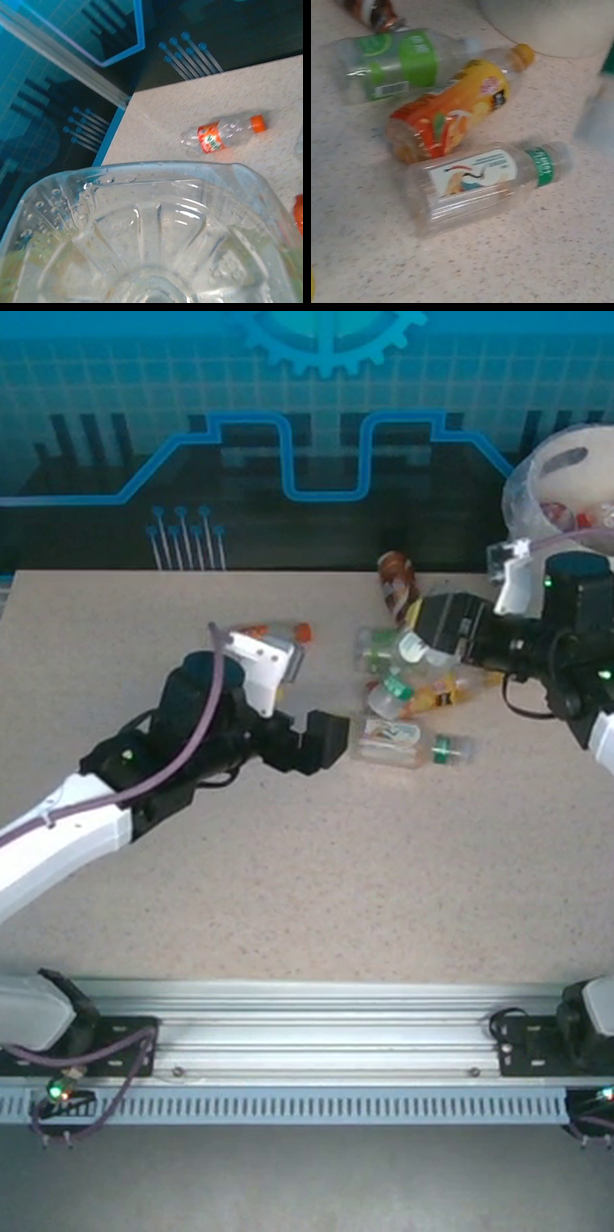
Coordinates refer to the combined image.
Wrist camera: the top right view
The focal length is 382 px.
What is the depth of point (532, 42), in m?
0.516
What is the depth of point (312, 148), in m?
0.360
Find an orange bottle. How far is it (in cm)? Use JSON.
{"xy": [451, 108], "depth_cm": 35.4}
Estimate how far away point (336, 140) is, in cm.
37.1
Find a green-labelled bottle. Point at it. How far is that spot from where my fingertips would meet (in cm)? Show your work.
Where the fingertips would meet: at (499, 273), depth ≈ 9.3 cm
Green-labelled bottle: at (402, 64), depth ≈ 38.2 cm
Forward = object depth - fingertip depth = 38.2 - 9.3 = 28.9 cm
Right of the fingertips ≈ -9.4 cm
Down from the fingertips ≈ -10.4 cm
Total distance = sqrt(forward^2 + right^2 + down^2) = sqrt(28.9^2 + (-9.4)^2 + (-10.4)^2) = 32.1 cm
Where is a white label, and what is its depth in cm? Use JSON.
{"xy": [480, 183], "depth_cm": 31.9}
